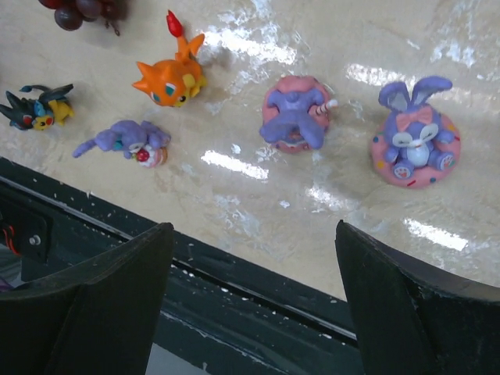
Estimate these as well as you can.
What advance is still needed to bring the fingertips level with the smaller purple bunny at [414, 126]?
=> 7.8 centimetres.
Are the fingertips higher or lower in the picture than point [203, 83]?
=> Lower.
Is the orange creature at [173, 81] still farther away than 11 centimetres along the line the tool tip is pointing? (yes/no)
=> Yes.
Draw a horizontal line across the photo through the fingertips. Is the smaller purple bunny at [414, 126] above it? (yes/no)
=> Yes.
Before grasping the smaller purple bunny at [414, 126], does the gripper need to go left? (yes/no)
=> No.
